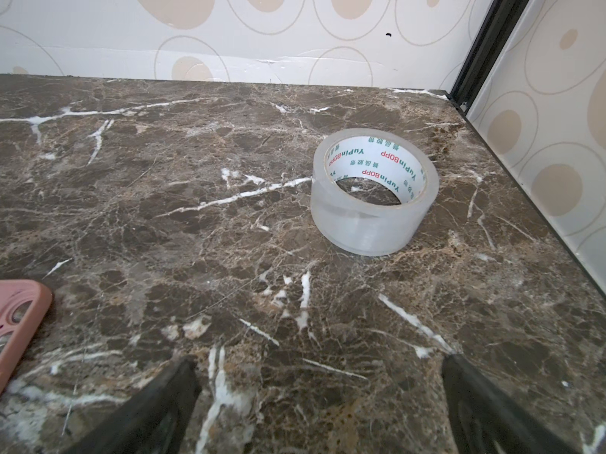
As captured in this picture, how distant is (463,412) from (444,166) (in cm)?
24.4

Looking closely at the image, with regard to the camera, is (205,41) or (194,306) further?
(205,41)

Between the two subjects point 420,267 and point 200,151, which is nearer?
point 420,267

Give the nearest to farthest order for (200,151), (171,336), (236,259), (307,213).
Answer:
(171,336) < (236,259) < (307,213) < (200,151)

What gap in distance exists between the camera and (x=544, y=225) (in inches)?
8.82

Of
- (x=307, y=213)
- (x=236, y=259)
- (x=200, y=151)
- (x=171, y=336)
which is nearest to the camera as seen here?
(x=171, y=336)

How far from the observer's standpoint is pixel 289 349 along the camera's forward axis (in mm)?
158

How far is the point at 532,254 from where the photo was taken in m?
0.205

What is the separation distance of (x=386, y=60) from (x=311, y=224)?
0.314 m

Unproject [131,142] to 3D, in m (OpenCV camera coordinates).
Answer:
(-0.173, -0.080, 0.268)

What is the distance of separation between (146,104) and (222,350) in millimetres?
289

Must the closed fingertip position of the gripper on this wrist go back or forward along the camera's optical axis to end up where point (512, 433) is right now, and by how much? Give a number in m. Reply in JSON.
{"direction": "back", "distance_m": 0.036}

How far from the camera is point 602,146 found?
0.239m

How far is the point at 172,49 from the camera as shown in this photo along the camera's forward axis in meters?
0.362

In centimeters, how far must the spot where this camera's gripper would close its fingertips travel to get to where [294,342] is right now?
6.9

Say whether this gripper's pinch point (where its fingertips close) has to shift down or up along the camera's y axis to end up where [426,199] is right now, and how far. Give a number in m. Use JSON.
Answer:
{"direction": "up", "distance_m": 0.068}

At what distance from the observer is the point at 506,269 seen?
196mm

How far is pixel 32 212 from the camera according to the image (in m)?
0.212

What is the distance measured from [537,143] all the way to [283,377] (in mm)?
391

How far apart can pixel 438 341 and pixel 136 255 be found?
21.9 centimetres

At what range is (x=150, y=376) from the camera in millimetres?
149

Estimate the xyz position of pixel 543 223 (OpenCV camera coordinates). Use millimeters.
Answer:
(227, -3, 226)

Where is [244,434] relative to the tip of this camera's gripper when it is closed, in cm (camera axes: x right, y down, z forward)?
(-3.6, 5.0, 3.9)

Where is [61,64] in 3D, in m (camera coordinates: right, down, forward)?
(-0.331, -0.209, 0.368)

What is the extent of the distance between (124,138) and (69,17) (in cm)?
20.2

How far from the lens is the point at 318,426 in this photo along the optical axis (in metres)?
0.136

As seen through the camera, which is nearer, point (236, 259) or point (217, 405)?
point (217, 405)
